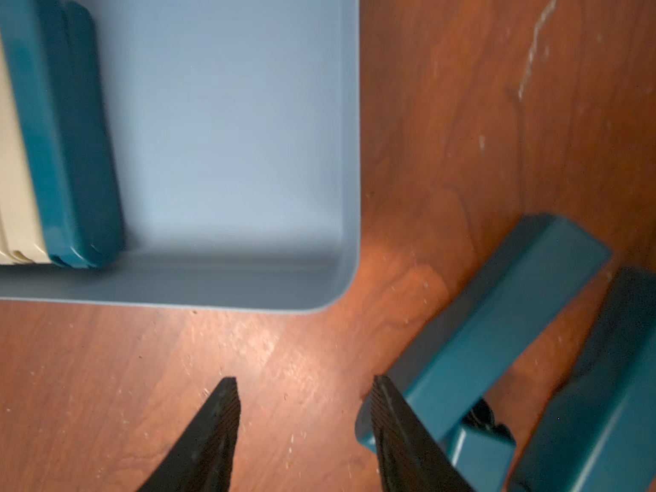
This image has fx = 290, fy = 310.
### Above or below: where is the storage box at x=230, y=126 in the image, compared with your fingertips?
In the image, the storage box at x=230, y=126 is above the fingertips.

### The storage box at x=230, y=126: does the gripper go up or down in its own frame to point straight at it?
In the tool frame, pointing straight at the storage box at x=230, y=126 requires the gripper to move up.

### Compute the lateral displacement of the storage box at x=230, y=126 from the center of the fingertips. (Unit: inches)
Roughly 1.9 inches to the left for the storage box at x=230, y=126.

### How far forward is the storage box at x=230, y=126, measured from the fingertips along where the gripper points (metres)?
0.115 metres ahead.

